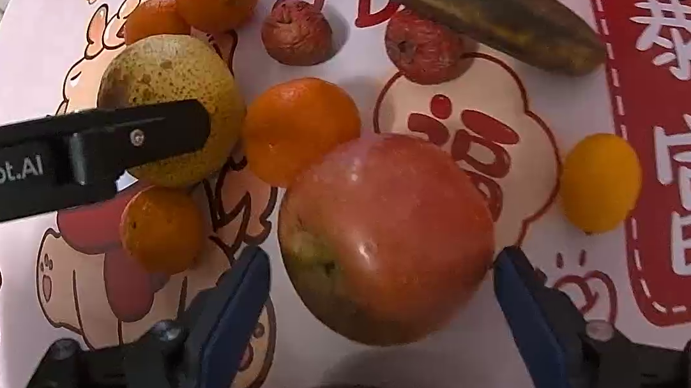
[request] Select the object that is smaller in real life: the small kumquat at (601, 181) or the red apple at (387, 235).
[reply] The small kumquat
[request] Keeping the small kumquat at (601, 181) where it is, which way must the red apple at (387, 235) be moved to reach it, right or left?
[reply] Right
